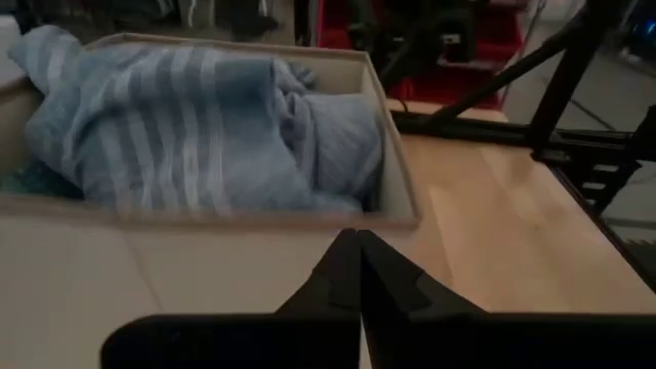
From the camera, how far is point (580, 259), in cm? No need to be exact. Close to 44 cm.
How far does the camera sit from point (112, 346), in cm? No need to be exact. 4 cm from the camera.
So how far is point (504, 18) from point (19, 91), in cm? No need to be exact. Somewhere around 215 cm.
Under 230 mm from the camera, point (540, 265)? No
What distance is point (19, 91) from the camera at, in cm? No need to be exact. Close to 25 cm.
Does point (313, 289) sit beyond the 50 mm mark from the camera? Yes
